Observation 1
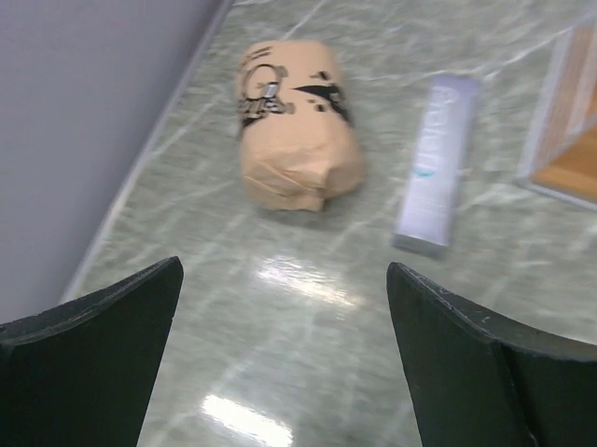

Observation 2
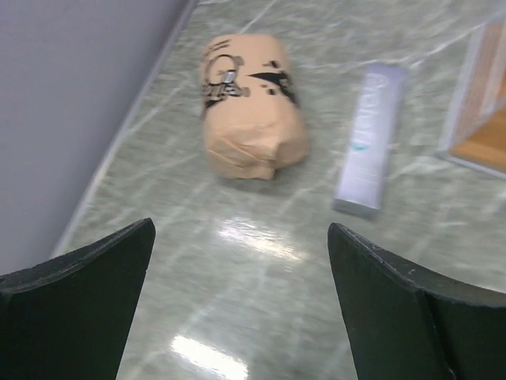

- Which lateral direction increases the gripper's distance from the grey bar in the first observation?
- Left.
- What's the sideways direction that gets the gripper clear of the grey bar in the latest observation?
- Left.
